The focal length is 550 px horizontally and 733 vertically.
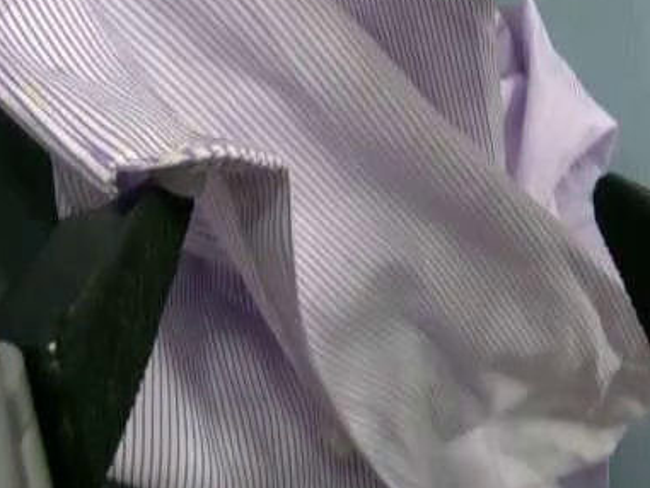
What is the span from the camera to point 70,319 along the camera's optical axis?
3.24 inches

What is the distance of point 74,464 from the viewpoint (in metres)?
0.08

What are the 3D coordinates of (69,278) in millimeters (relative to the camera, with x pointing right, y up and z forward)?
(-40, -4, 89)

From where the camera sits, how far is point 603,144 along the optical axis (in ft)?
1.14

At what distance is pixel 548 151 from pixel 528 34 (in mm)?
78

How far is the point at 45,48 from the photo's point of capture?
0.15 meters

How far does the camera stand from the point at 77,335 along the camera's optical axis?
0.08 metres

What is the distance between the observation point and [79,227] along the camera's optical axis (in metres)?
0.10

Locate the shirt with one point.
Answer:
[367,227]

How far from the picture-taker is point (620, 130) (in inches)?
18.12

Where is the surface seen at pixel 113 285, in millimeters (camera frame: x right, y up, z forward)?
(-35, -5, 93)

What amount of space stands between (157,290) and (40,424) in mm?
35

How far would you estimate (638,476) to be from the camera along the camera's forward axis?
0.40 m

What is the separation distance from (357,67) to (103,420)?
0.378 feet

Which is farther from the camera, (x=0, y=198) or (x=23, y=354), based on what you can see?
(x=0, y=198)

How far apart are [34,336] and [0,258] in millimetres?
98

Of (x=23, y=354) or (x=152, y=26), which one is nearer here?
(x=23, y=354)
